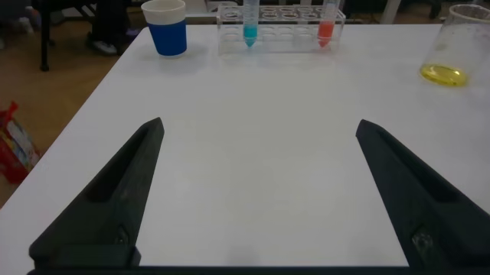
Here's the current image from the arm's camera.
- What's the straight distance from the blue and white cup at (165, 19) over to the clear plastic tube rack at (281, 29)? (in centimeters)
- 23.8 centimeters
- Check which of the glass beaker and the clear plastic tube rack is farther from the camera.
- The clear plastic tube rack
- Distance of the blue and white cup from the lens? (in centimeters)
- 42.3 centimeters
